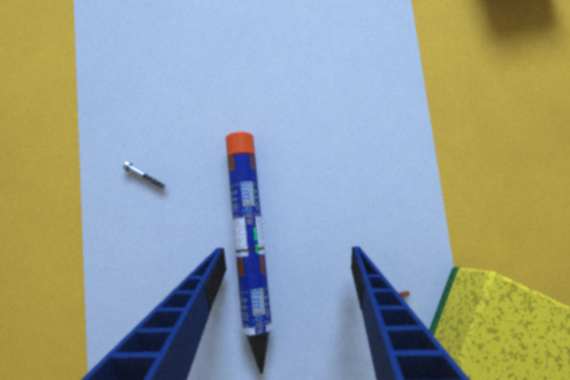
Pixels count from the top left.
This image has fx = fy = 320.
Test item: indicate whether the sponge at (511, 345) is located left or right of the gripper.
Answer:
Right.
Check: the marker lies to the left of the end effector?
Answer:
Yes.
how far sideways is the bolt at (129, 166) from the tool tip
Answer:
Left 8.9 centimeters.
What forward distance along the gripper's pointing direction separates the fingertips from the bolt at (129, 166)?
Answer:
~2.4 centimeters.
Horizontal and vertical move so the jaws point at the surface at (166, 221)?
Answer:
Left 6.9 centimeters, then up 1.5 centimeters.
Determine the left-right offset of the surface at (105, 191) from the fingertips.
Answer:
Left 10.4 centimeters.
